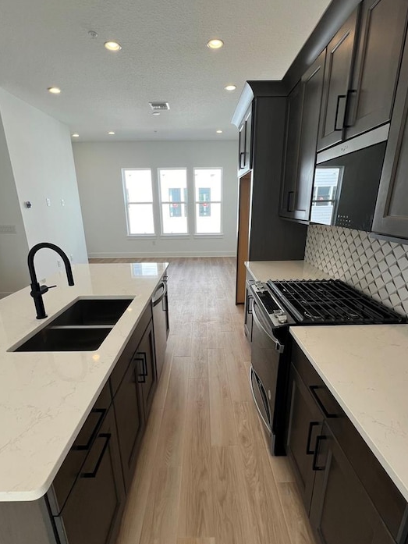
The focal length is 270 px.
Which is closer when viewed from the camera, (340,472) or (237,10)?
(340,472)

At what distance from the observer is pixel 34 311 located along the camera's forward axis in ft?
5.27

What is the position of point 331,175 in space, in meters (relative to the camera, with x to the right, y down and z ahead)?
(0.77, -0.58, 1.70)

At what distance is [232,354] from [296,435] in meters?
1.47

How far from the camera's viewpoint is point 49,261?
4.82 m

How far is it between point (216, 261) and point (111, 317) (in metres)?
5.25

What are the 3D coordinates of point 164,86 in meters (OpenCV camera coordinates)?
(-0.50, -2.32, 3.61)

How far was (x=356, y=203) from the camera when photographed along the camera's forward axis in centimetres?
138

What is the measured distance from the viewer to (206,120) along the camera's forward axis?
518 centimetres

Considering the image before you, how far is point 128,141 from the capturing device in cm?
697

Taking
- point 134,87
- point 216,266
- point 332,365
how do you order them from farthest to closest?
point 216,266 → point 134,87 → point 332,365

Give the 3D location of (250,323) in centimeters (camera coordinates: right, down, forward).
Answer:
(46, 51, 264)

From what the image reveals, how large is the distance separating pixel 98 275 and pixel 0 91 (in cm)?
333

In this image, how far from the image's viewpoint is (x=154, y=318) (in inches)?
83.3

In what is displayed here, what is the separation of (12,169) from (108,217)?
3.40 meters

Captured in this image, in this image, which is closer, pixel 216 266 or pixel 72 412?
pixel 72 412

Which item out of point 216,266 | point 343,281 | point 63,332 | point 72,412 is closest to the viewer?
point 72,412

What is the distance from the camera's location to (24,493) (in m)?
0.59

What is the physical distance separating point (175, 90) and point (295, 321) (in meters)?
3.60

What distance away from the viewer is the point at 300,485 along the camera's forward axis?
134cm

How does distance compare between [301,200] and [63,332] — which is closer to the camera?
[63,332]

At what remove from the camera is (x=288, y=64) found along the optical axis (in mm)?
3093

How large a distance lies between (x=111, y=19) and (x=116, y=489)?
3.21 metres
